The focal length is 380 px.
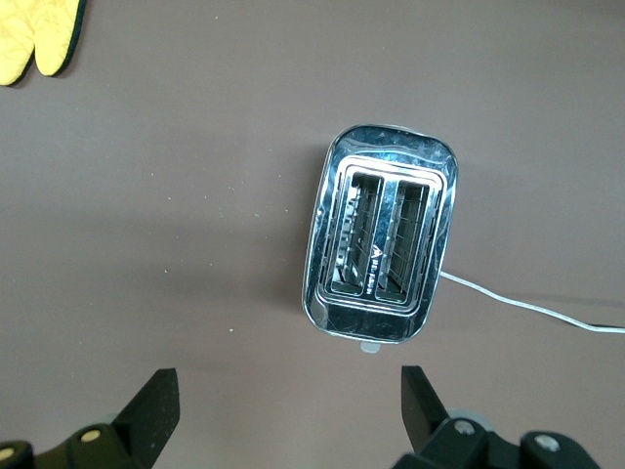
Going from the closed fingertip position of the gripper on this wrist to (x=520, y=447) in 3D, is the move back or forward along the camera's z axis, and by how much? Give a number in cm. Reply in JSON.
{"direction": "back", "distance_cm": 6.4}

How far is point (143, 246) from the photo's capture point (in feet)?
1.984

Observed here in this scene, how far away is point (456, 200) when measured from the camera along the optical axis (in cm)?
60.1

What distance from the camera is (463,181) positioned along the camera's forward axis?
0.597 m

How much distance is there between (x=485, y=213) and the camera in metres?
0.603

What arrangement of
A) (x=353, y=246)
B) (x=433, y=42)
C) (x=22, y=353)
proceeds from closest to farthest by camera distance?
(x=353, y=246) → (x=433, y=42) → (x=22, y=353)

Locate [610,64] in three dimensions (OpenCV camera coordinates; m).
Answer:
(0.457, -0.264, 0.580)

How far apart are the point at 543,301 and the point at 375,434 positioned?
360 mm

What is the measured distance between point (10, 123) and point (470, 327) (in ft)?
2.632

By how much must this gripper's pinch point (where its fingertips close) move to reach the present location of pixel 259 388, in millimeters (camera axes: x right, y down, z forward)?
(-82, 196, 468)

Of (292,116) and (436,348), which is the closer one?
(292,116)

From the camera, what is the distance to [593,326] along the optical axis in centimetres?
62.3

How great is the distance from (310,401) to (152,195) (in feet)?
1.392

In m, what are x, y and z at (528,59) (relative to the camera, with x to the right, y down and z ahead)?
(0.330, -0.273, 0.578)

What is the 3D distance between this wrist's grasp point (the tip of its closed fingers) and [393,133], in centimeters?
31.7

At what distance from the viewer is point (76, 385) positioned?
628 mm

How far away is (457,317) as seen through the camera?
2.039 feet

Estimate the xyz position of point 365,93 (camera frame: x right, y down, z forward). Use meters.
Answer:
(0.078, -0.220, 0.581)

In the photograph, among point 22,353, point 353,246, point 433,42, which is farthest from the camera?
point 22,353

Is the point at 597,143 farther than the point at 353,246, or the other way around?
the point at 597,143

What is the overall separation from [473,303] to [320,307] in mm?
314

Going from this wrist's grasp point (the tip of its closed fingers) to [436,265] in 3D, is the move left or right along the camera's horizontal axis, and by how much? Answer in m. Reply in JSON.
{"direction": "right", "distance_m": 0.150}

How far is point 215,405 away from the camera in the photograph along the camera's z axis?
2.079ft

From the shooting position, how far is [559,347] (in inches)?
24.76

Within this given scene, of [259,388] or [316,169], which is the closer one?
[316,169]

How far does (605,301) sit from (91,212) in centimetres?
85.3

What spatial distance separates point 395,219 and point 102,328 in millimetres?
509
